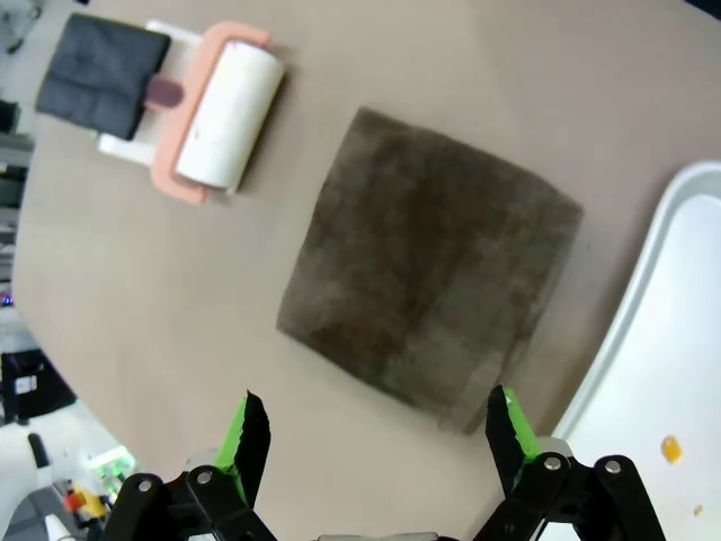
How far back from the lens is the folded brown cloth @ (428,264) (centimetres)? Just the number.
24.9
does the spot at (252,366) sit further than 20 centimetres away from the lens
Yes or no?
yes
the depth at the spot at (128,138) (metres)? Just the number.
0.253
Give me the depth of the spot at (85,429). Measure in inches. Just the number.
21.6
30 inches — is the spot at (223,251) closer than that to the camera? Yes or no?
yes
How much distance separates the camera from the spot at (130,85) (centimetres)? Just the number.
23.7
